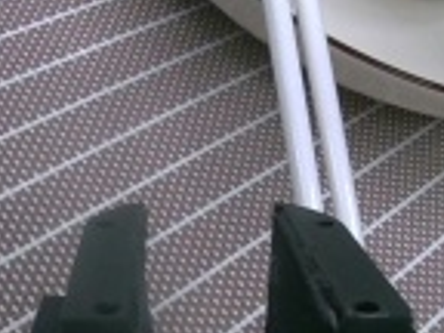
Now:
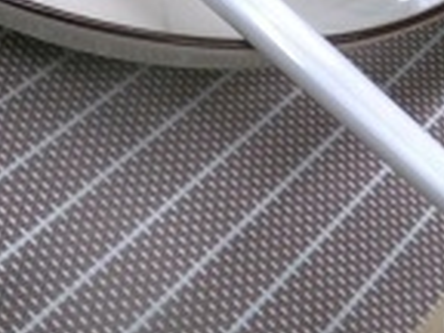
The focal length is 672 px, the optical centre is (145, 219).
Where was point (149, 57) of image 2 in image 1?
[410, 98]
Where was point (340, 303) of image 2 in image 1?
out of view
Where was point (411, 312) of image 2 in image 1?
out of view
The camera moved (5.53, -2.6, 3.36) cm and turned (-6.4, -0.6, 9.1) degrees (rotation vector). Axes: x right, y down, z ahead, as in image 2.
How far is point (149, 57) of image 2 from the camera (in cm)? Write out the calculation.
Same point in image 1: (410, 98)
Lens distortion: small
Corrected for the turn = (410, 98) rotated by (6.4, 0.6, -9.1) degrees = (397, -25)
Disparity in x = 397 - 149 = 248 px
Pixels from centre = 397 - 145 = 252 px
Depth = (focal length * move right - pixels from centre * move ahead) / disparity = (672 * 5.53 - 252 * 3.36) / 248 = (3716.16 - 846.72) / 248 = 2869.44 / 248 = 11.6 cm
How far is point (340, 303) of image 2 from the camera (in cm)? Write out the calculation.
Same point in image 1: out of view, so can't triangulate
Estimated depth ≈ 12.9 cm
